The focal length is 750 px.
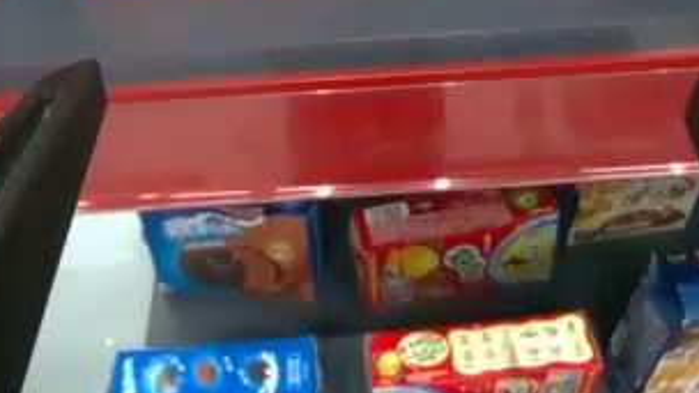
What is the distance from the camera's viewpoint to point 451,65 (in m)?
0.213

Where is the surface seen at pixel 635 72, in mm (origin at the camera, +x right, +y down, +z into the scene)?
(81, -35, 213)

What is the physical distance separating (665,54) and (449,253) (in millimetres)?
347

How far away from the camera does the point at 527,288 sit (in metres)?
0.592

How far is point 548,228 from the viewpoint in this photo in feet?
1.791

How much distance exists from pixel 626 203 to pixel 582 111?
1.293 feet

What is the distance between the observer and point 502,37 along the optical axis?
21.3cm

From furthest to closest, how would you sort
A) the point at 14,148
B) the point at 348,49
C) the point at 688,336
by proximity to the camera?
the point at 688,336 > the point at 348,49 > the point at 14,148

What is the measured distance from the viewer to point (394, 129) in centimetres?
22.0

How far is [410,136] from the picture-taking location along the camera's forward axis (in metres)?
0.221

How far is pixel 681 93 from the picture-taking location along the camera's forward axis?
21.6 cm

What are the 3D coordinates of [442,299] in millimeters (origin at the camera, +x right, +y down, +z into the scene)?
(72, 79, 590)

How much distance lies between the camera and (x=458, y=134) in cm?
22.1

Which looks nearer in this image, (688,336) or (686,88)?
(686,88)

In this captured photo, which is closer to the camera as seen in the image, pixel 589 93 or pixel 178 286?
pixel 589 93

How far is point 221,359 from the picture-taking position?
0.485 metres

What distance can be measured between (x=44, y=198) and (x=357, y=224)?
0.430 m

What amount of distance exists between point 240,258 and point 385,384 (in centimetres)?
15.9

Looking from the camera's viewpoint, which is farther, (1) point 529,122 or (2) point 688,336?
(2) point 688,336

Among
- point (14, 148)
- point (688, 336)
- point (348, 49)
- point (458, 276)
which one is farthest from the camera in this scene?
point (458, 276)

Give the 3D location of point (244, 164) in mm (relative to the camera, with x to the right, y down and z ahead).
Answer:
(-31, -10, 225)

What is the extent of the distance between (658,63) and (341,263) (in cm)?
42.3

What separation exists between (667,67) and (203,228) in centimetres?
39.6
